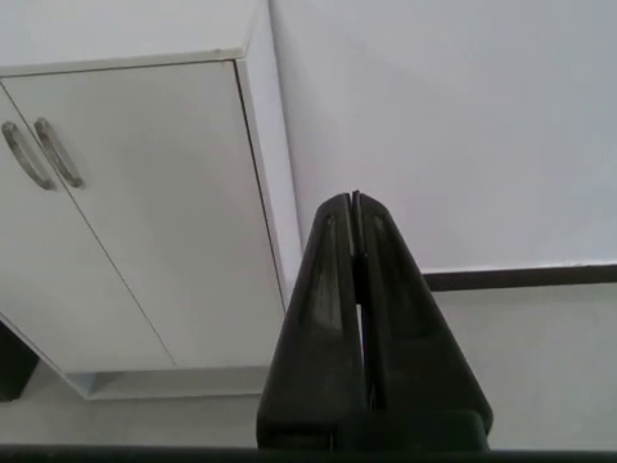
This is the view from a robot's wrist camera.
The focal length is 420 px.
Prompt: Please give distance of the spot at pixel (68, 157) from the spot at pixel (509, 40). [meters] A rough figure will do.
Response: 0.78 m

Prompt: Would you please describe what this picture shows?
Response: The picture shows a black two-fingered gripper in front of a white cabinet with metal handles, beside a plain pale wall with a dark strip along its base.

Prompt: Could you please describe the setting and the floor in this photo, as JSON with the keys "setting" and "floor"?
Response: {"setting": "indoor room", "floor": "plain light grey"}

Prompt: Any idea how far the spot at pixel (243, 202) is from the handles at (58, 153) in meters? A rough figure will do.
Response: 0.27 m

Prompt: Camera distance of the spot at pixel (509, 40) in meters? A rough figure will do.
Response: 0.77 m

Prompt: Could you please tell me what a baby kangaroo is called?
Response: A baby kangaroo is called a joey.

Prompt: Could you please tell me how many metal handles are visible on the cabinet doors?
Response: There are two metal handles on the cabinet doors.

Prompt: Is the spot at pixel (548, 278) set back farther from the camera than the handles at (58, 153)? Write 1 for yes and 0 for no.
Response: 1

